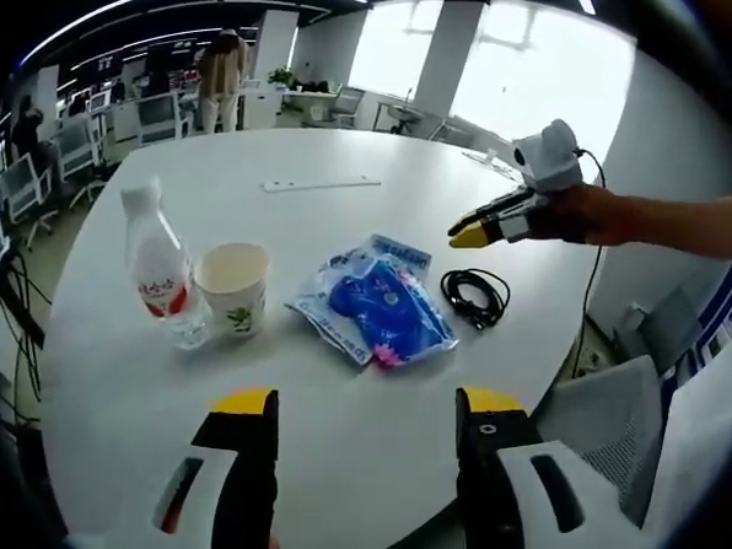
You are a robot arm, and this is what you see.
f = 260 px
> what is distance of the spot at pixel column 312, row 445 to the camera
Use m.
0.186 m
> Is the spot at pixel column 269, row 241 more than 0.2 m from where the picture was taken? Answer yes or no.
yes
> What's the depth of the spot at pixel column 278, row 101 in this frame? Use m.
2.452 m
